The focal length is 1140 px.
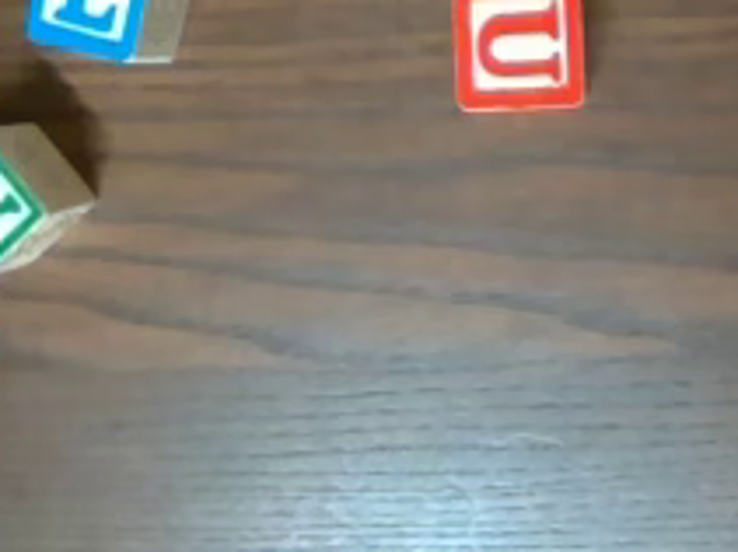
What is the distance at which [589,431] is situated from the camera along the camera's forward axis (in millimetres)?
311

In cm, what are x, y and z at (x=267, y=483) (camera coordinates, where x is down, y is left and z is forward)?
(5.9, 2.8, 33.4)

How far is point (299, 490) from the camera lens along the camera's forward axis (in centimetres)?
33.2

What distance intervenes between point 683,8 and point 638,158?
4.1cm

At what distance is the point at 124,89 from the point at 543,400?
14.6 cm

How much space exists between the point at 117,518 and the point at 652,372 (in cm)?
16.2

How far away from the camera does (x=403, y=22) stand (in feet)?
0.987

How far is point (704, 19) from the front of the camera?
28.4 centimetres

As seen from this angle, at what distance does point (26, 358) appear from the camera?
1.126 feet

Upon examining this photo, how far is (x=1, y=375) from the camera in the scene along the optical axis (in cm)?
34.6

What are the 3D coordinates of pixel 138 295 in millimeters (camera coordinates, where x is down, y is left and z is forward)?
(5, 65, 332)

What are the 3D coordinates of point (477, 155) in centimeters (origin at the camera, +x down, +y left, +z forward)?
(-3.3, -3.0, 30.3)

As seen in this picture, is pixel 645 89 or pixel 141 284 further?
pixel 141 284

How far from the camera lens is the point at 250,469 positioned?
334 mm

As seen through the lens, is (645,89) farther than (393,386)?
No

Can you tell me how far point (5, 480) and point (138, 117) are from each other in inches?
4.63

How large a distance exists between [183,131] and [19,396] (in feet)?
0.312

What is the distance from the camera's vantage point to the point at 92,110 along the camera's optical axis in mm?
325

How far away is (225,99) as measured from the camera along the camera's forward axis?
31.5 cm

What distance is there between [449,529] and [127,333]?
0.107 meters
